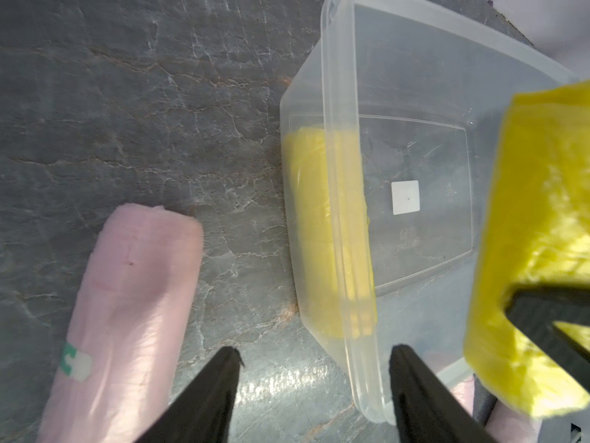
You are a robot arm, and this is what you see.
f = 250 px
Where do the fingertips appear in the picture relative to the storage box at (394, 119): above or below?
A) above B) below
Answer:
B
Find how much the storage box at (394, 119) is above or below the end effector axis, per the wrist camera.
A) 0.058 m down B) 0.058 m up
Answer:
B
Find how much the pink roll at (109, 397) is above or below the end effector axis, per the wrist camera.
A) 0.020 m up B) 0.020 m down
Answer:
B
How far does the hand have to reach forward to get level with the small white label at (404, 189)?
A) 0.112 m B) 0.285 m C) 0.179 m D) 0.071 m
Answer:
C
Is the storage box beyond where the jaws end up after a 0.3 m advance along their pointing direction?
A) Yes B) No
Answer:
B
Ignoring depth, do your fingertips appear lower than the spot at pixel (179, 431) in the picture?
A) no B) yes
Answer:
A
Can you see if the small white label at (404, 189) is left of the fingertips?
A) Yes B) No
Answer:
B
